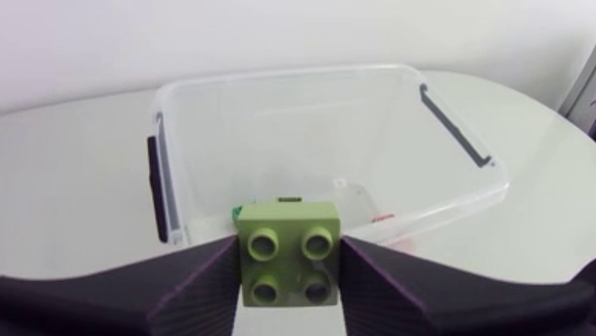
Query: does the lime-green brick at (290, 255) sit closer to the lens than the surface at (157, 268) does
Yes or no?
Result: No.
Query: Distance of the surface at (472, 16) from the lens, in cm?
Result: The surface at (472, 16) sits about 69.5 cm away.
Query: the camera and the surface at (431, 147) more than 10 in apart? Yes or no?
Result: Yes.
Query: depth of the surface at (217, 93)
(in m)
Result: Roughly 0.309 m from the viewpoint.
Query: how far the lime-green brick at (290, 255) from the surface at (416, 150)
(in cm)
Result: About 31.3 cm apart.
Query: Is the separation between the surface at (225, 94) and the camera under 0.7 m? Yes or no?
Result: Yes.
